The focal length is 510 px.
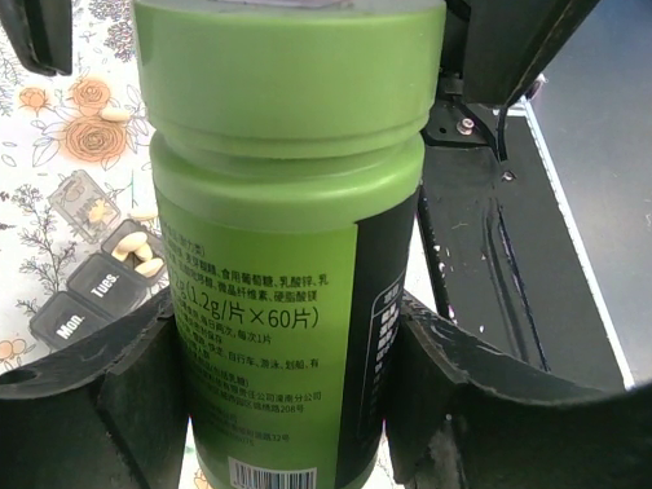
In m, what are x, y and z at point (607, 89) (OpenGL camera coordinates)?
(0.280, 0.154, -0.511)

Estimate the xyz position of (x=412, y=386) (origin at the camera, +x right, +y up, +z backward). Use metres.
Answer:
(0.017, -0.028, -0.103)

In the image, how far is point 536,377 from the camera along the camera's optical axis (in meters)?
0.080

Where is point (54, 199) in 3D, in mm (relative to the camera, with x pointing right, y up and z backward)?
(-178, 29, -317)

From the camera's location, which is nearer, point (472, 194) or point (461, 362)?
point (461, 362)

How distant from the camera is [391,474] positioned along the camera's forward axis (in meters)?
0.300

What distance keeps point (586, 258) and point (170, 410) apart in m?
0.384

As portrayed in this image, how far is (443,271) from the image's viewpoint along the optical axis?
37.0cm

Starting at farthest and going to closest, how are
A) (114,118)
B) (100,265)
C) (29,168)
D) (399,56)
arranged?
(114,118) → (29,168) → (100,265) → (399,56)

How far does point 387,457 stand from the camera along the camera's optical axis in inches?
12.00

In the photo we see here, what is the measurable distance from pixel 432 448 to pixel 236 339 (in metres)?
0.039

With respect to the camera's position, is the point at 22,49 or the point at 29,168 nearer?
the point at 22,49

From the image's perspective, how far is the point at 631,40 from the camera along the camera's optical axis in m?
0.562

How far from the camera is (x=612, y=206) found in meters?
0.441

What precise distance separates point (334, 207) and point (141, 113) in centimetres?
33.4

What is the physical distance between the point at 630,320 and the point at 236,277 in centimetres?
39.7

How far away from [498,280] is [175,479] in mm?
308

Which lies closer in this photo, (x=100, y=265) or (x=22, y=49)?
(x=22, y=49)

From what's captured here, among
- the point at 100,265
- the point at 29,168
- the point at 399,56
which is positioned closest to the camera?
the point at 399,56

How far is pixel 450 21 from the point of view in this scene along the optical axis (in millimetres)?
405

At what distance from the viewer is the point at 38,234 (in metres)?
0.305

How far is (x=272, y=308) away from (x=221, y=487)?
0.061 m

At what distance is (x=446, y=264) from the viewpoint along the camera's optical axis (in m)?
0.373
